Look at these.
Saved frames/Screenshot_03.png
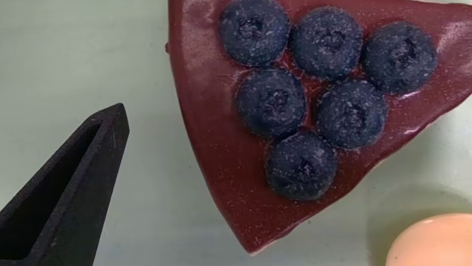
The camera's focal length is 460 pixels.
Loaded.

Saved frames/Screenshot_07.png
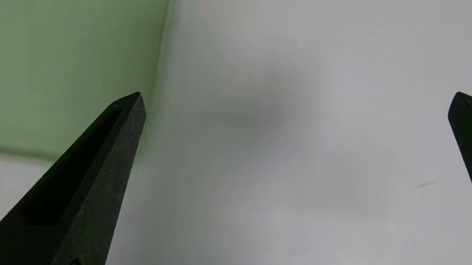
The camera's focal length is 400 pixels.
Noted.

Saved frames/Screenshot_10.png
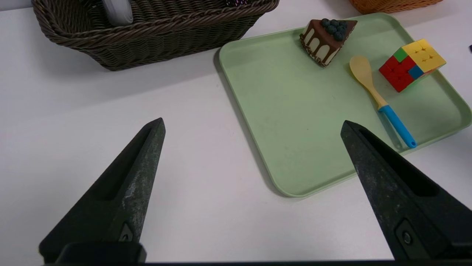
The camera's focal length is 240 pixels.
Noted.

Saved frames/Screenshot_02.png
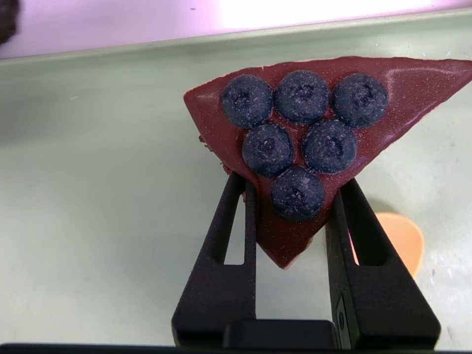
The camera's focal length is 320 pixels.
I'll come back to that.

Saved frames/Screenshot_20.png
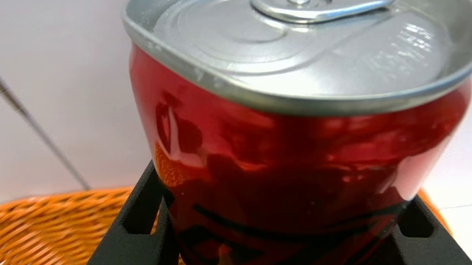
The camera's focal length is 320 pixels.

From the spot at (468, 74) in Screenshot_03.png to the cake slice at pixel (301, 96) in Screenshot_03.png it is 4 cm.
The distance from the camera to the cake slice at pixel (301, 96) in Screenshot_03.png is 10 cm.
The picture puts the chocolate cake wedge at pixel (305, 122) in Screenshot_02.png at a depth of 8 cm.
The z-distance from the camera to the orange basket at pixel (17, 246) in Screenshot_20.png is 21 cm.
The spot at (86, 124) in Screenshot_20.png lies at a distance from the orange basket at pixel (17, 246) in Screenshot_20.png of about 11 cm.
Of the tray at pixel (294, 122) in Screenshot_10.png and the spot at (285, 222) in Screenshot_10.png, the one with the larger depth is the tray at pixel (294, 122) in Screenshot_10.png.
